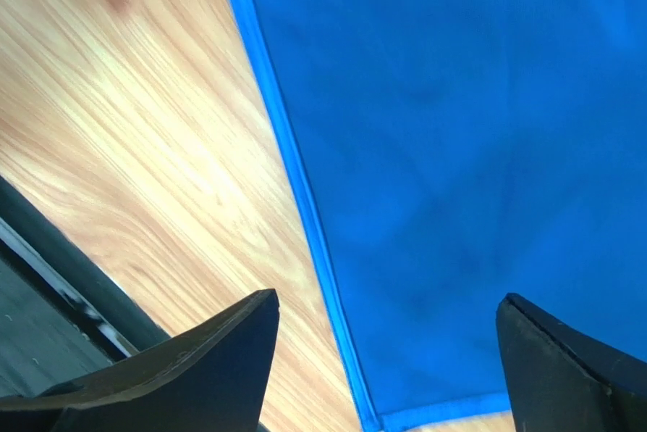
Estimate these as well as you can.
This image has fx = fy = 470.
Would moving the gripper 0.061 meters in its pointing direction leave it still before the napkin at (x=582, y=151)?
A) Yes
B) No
A) Yes
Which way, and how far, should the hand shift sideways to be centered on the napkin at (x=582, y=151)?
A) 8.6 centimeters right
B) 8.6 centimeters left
A) 8.6 centimeters right
